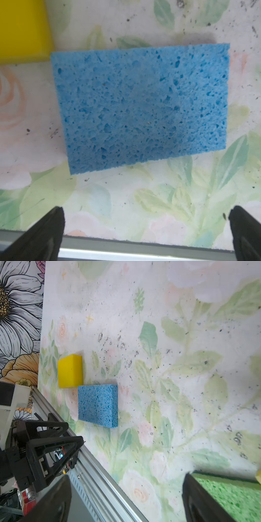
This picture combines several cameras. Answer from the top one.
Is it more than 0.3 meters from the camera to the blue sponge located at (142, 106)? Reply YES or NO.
NO

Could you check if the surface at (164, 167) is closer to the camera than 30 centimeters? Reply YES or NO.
YES

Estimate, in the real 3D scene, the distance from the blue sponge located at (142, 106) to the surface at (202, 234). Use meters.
About 0.143 meters.

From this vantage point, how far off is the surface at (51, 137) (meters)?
Somewhere near 0.135 meters.

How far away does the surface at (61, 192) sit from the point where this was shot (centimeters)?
Close to 14.7 centimeters.

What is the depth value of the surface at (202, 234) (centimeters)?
I'd say 17.2 centimeters.

